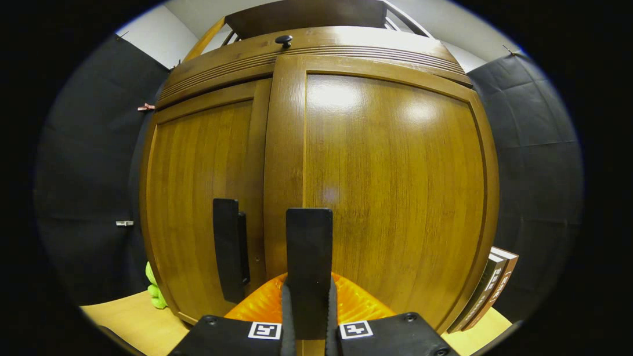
Of the point at (307, 228) and the point at (356, 91), which is a longer way from the camera?
Answer: The point at (356, 91)
Looking at this photo, what's the depth of the point at (407, 283)?
Answer: About 14.9 centimetres
Under 7 centimetres from the camera, the point at (395, 280)? Write 1 for yes and 0 for no.
Answer: 0
Estimate the camera's range to the point at (296, 64).
Answer: About 16.8 centimetres
Say which is nearer to the lens: the point at (231, 131) or the point at (315, 241).
Answer: The point at (315, 241)
